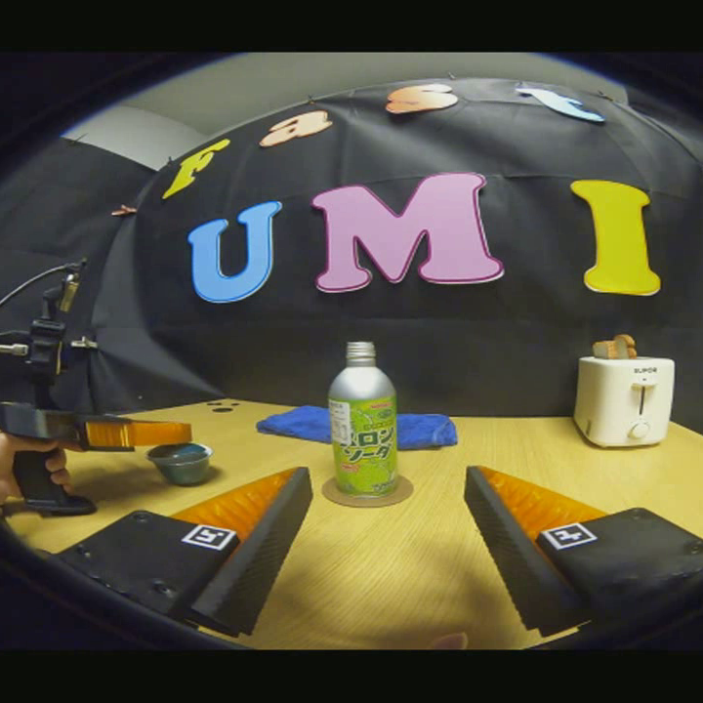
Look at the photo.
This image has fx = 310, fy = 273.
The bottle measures 0.06m across.
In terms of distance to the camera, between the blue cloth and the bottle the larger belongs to the blue cloth.
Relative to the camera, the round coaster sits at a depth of 0.32m.
